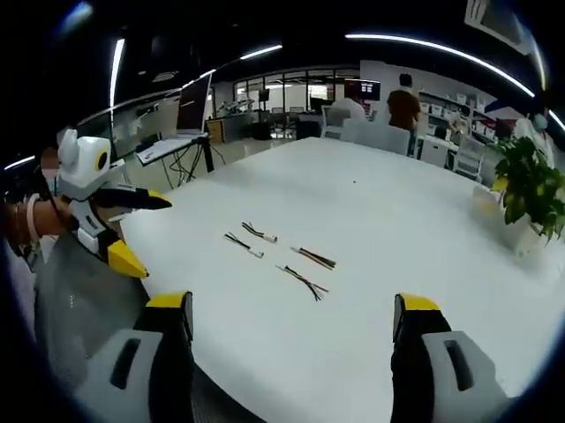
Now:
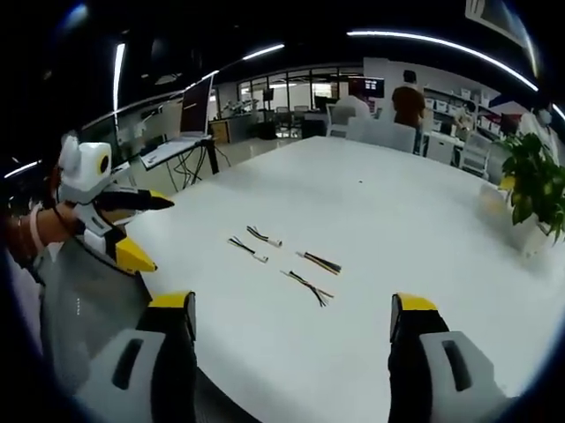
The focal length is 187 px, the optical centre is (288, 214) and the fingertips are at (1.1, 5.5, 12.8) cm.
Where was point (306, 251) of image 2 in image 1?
[301, 246]
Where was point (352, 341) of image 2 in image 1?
[348, 336]
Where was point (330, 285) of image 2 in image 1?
[325, 282]
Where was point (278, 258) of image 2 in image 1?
[273, 254]
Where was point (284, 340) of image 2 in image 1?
[280, 335]
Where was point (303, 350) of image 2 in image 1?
[299, 345]
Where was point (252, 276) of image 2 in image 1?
[247, 272]
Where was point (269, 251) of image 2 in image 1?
[265, 247]
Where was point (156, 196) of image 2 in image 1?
[154, 195]
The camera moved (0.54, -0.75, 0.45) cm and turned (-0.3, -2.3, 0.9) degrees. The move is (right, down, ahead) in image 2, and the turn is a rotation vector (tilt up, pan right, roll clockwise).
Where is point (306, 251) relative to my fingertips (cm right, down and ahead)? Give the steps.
Same point in image 1: (301, 246)
Lens distortion: small
Without the rotation = (301, 246) rotated by (0.3, 2.3, -0.9) degrees = (309, 245)
Parallax in y = 245 - 251 = -6 px, too small to triangulate
Estimated depth ≈ 32.1 cm
Right of the camera = (x - centre x) * depth / focal length = (306 - 288) * 32.1 / 187 = 3.1 cm
Down from the camera = (y - centre y) * depth / focal length = (251 - 214) * 32.1 / 187 = 6.4 cm
From the fingertips = (right, down, depth) - fingertips = (3.1, 6.4, 32.1) - (1.1, 5.5, 12.8) = (2.0, 0.9, 19.3) cm
Between the fingers? no
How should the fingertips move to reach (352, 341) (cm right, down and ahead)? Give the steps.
Same point in image 1: (348, 336)
Lens distortion: too large to triangulate
Estimated depth ≈ 18.0 cm
Right of the camera ≈ 7.8 cm
Down from the camera ≈ 15.6 cm
From the fingertips = (right, down, depth) - fingertips = (7.8, 15.6, 18.0) - (1.1, 5.5, 12.8) = (6.7, 10.1, 5.2) cm
Between the fingers? no
